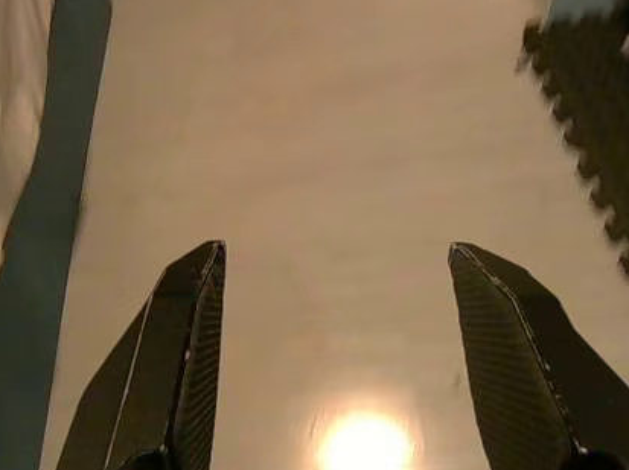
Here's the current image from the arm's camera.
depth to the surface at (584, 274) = 887 millimetres.
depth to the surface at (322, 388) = 861 millimetres.
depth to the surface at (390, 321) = 890 millimetres.
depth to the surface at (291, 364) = 882 millimetres.
